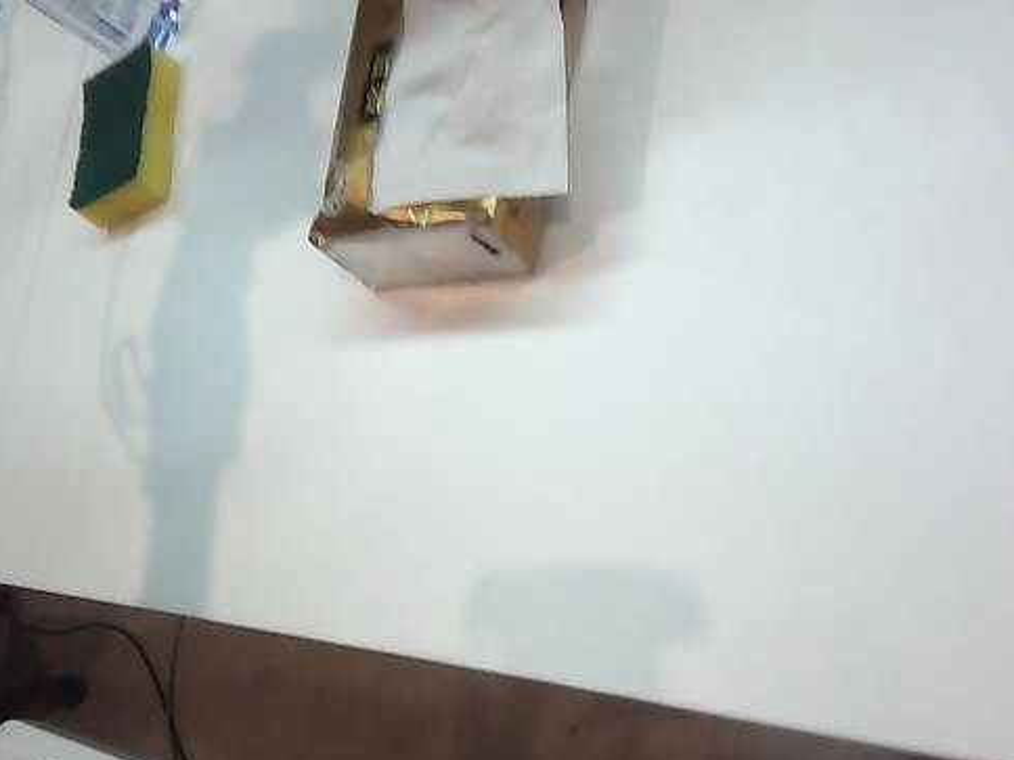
<question>To place the tissue pack at the sponge, which direction across the image would it travel, left or right?</question>
<answer>Left.</answer>
<question>depth check: moving the tissue pack to the sponge, does it go closer to the camera or farther from it?</question>
<answer>Farther.</answer>
